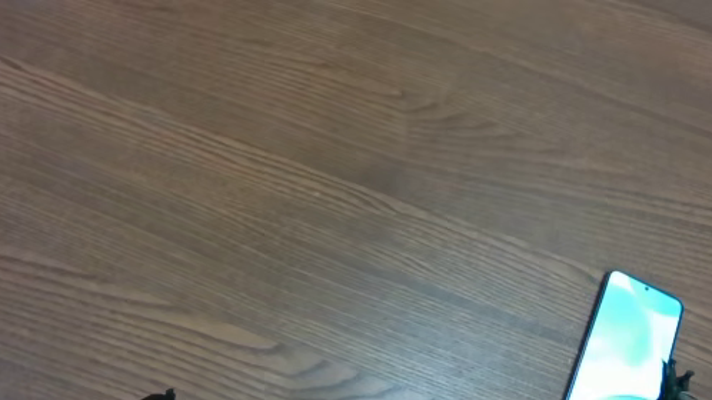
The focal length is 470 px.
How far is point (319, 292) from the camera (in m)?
0.396
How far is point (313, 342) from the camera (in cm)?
38.1
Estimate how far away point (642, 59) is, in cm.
54.3
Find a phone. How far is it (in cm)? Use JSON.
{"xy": [612, 393], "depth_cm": 38.9}
